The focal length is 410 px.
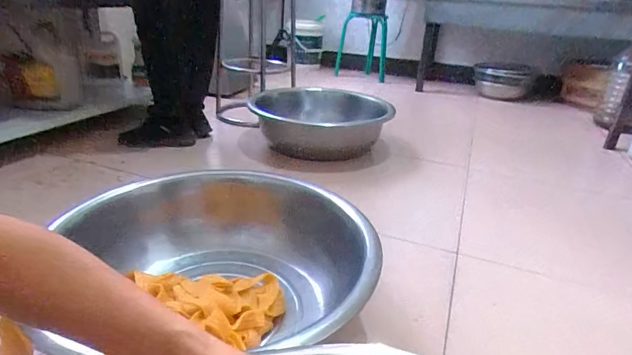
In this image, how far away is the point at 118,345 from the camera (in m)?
0.312

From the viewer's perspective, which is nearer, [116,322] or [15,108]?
[116,322]

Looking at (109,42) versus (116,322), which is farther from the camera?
(109,42)

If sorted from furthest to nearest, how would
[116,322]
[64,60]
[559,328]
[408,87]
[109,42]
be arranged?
[408,87] > [109,42] > [64,60] > [559,328] > [116,322]

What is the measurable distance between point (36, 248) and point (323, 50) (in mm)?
2644

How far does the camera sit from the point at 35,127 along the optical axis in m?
1.443

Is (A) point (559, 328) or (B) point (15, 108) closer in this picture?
(A) point (559, 328)

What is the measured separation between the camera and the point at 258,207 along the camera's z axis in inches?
35.59

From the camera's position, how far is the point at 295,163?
1457 millimetres

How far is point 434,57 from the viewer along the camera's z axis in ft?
8.624

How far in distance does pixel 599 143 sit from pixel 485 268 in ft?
4.131

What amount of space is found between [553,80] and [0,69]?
8.895 feet

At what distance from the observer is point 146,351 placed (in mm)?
308

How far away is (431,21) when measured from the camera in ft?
7.800

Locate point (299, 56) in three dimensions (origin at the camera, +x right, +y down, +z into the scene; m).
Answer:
(-0.114, -0.815, 2.796)

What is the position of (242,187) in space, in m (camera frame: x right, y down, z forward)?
(-0.160, 0.022, 0.909)

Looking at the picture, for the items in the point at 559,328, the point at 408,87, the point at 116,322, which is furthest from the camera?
the point at 408,87

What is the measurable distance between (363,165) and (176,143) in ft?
2.249

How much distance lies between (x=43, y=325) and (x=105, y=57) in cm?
172.6

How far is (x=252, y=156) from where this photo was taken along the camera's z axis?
148.5cm

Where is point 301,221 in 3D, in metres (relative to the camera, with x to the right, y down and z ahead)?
(-0.030, 0.094, 0.883)

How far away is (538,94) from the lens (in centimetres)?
254.1

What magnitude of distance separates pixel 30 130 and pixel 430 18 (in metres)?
2.015
